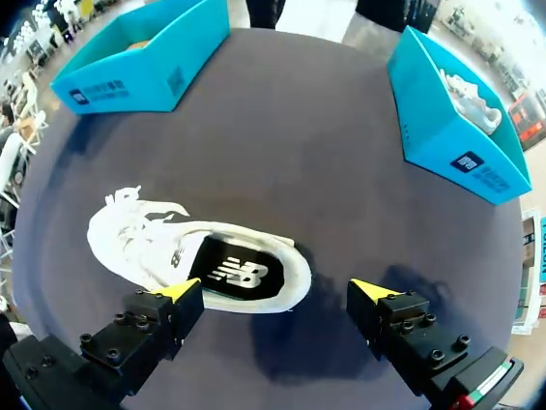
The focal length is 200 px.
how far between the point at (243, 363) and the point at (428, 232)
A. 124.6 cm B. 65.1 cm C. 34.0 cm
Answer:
C. 34.0 cm
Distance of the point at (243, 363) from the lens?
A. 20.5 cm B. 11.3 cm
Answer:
A. 20.5 cm
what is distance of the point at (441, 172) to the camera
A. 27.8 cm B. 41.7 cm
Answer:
A. 27.8 cm
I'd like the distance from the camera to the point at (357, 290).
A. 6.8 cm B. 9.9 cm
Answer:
B. 9.9 cm
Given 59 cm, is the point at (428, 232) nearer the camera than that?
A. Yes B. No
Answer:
A. Yes
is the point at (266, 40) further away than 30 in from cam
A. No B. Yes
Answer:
A. No
